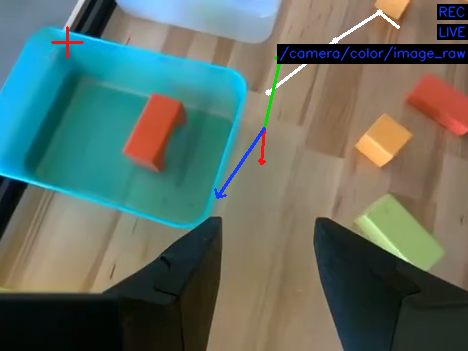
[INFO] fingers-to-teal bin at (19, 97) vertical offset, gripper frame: up: 3 centimetres
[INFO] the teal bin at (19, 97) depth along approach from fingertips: 17 centimetres
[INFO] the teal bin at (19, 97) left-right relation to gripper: left
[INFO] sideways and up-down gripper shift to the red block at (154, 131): left: 9 centimetres, then up: 0 centimetres
